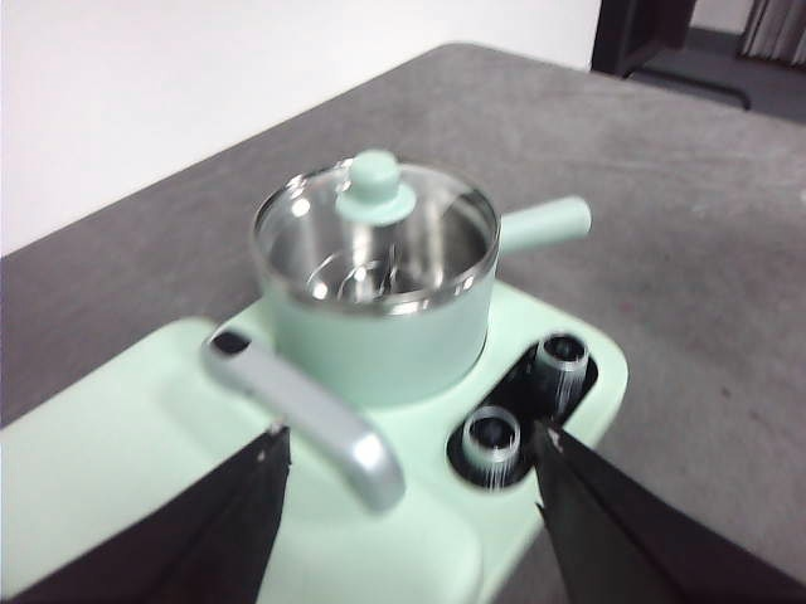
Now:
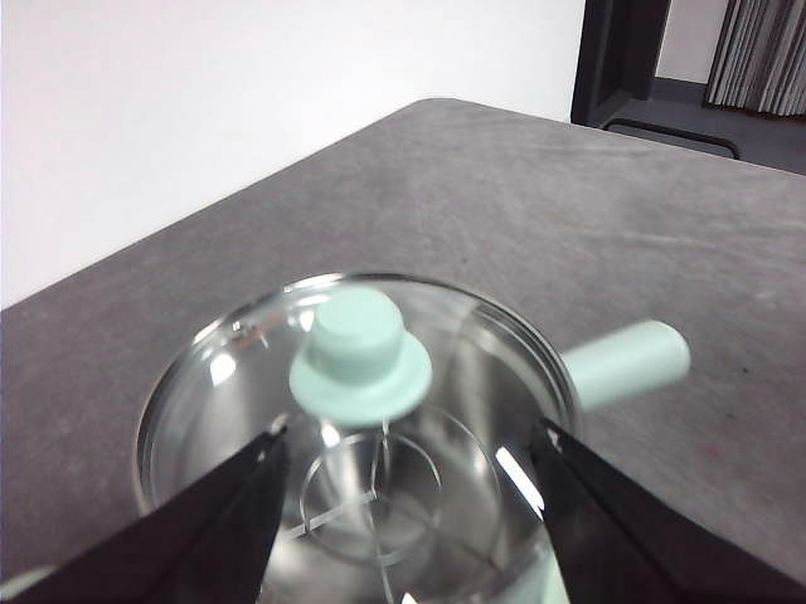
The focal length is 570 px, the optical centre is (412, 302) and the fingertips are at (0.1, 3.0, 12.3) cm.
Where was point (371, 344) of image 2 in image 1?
[381, 178]
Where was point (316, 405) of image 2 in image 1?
[349, 215]
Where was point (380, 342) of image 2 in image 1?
[386, 177]
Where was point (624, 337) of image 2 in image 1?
[548, 208]
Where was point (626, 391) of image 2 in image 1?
[547, 242]
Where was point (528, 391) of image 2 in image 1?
[476, 229]
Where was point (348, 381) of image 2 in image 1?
[367, 203]
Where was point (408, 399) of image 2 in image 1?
[400, 213]
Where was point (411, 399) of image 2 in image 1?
[402, 213]
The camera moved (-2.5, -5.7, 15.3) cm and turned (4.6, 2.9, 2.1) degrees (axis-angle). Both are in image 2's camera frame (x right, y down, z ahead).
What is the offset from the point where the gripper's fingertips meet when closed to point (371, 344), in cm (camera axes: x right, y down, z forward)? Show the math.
Match in image 1: (381, 178)
Lens distortion: small
With the camera's turn undone = (381, 178) rotated by (-4.6, -2.9, -2.1) degrees = (349, 227)
Disparity in y = 227 - 344 = -117 px
Pixels from centre = 227 - 302 = -75 px
Depth = (focal length · move down - pixels from centre · move ahead) / disparity = (570 · (-5.7) - (-75) · 15.3) / (-117) = (-3249 - (-1147.5)) / (-117) = -2101.5 / (-117) = 18.0 cm
Right of the camera = (x - centre x) · depth / focal length = (371 - 412) · 18.0 / 570 = -1.3 cm
Down from the camera = (y - centre y) · depth / focal length = (344 - 302) · 18.0 / 570 = 1.3 cm
From the fingertips = (right, down, depth) - fingertips = (-1.3, 1.3, 18.0) - (0.1, 3.0, 12.3) = (-1.4, -1.7, 5.7) cm
Between the fingers? no
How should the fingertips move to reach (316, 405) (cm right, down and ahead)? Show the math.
Match in image 1: (349, 215)
Lens distortion: small
With the camera's turn undone = (349, 215) rotated by (-4.6, -2.9, -2.1) degrees = (318, 264)
Disparity in y = 264 - 405 = -141 px
Pixels from centre = 264 - 302 = -38 px
Depth = (focal length · move down - pixels from centre · move ahead) / disparity = (570 · (-5.7) - (-38) · 15.3) / (-141) = (-3249 - (-581.4)) / (-141) = -2667.6 / (-141) = 18.9 cm
Right of the camera = (x - centre x) · depth / focal length = (316 - 412) · 18.9 / 570 = -3.2 cm
Down from the camera = (y - centre y) · depth / focal length = (405 - 302) · 18.9 / 570 = 3.4 cm
From the fingertips = (right, down, depth) - fingertips = (-3.2, 3.4, 18.9) - (0.1, 3.0, 12.3) = (-3.3, 0.4, 6.6) cm
Between the fingers? no
